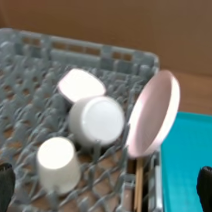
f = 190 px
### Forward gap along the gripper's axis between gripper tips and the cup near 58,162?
0.153 m

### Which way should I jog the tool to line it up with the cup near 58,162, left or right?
left

